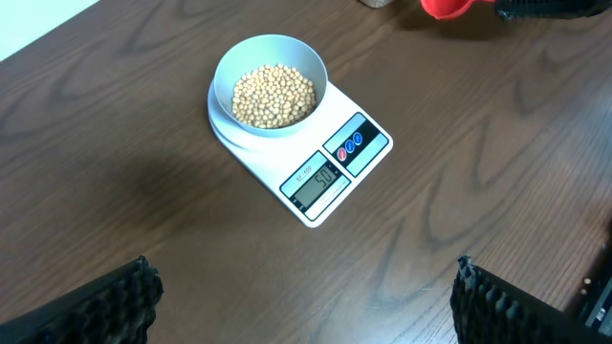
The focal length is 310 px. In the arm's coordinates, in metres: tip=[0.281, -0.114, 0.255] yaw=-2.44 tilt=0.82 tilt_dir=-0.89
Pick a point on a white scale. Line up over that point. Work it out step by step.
White scale: at (311, 165)
Going straight down, the gripper lands at: (301, 287)
Gap right in the image: about 0.009 m
Gap up in the image: about 0.133 m
Image right, in the arm's axes = (cos(yaw), sin(yaw)) = (cos(-2.44), sin(-2.44)) = (-0.764, -0.645)
Image up, in the arm's axes = (-sin(yaw), cos(yaw)) = (0.645, -0.764)
Move = gap right * image right + gap up * image up = 0.009 * (-0.764, -0.645) + 0.133 * (0.645, -0.764) = (0.079, -0.107) m
Goal = tip + move = (0.281, -0.114) + (0.079, -0.107) = (0.360, -0.221) m
Distance to move = sqrt(0.079^2 + (-0.107)^2) = 0.133 m
Lined up to begin with (within 0.02 m)? 0.133 >= 0.02, so no
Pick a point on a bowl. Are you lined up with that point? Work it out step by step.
Bowl: at (269, 49)
Going straight down, the gripper lands at: (301, 287)
Gap right in the image: about -0.042 m
Gap up in the image: about 0.254 m
Image right, in the arm's axes = (cos(yaw), sin(yaw)) = (cos(-2.44), sin(-2.44)) = (-0.764, -0.645)
Image up, in the arm's axes = (-sin(yaw), cos(yaw)) = (0.645, -0.764)
Move = gap right * image right + gap up * image up = -0.042 * (-0.764, -0.645) + 0.254 * (0.645, -0.764) = (0.196, -0.167) m
Goal = tip + move = (0.281, -0.114) + (0.196, -0.167) = (0.477, -0.281) m
Distance to move = sqrt(0.196^2 + (-0.167)^2) = 0.257 m
Lined up (within 0.02 m)? 0.257 >= 0.02, so no
